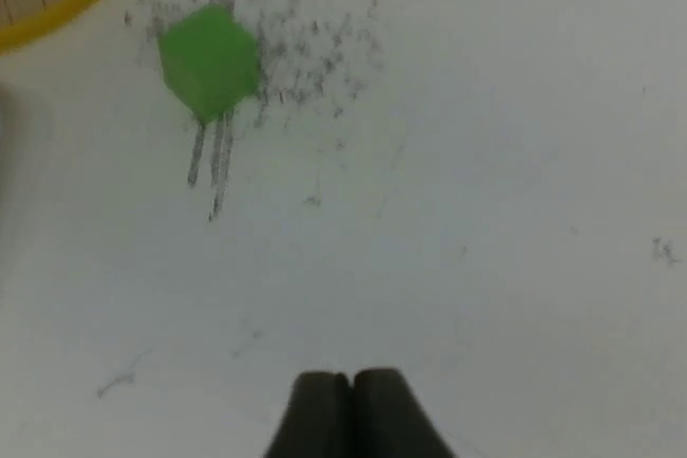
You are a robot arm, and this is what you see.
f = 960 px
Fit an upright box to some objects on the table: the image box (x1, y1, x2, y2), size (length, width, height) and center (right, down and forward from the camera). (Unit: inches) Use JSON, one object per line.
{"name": "green block", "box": [159, 5, 260, 125], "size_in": [1.5, 1.4, 1.4], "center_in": [-2.6, -3.1, 18.1]}

